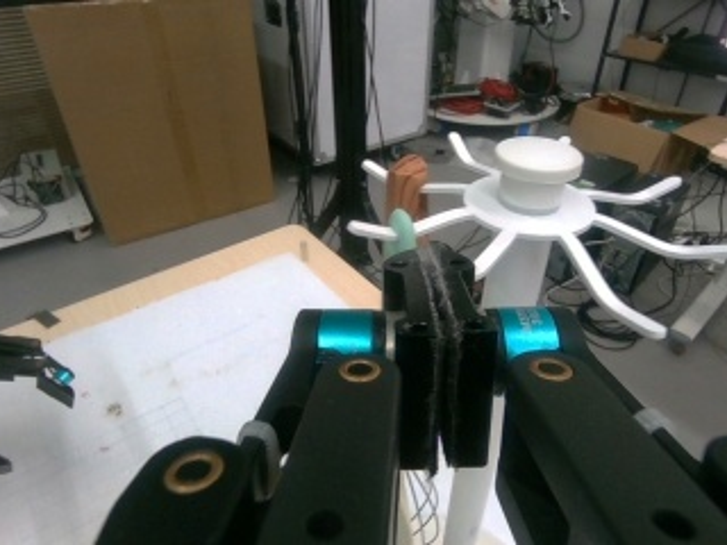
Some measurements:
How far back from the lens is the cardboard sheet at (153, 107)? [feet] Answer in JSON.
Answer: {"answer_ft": 6.1}
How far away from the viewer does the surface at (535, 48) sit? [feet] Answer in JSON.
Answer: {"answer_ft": 10.8}
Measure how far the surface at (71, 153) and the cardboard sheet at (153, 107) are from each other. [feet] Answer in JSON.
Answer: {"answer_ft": 3.0}
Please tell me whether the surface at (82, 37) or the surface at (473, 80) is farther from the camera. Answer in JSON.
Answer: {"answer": "surface at (473, 80)"}
